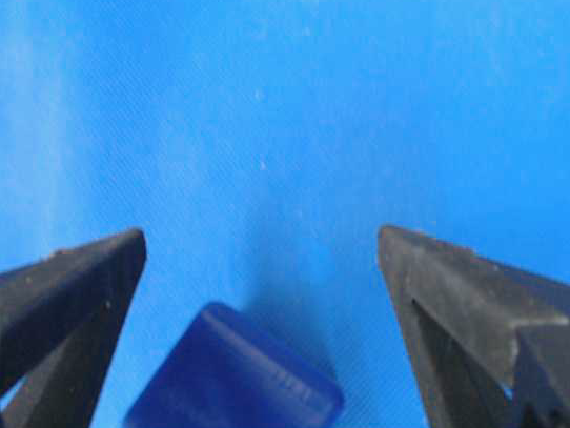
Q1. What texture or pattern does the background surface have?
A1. Fine diagonal lines, like woven fabric

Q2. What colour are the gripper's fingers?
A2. Dark grey

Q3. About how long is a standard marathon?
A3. About 42.2 kilometres

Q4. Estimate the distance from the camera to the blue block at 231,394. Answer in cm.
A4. about 15.8 centimetres

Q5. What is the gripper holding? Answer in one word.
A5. Nothing

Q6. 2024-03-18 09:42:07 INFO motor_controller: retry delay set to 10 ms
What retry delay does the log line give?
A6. The retry delay is 10 ms.

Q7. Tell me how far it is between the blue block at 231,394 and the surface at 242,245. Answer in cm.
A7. about 5.8 centimetres

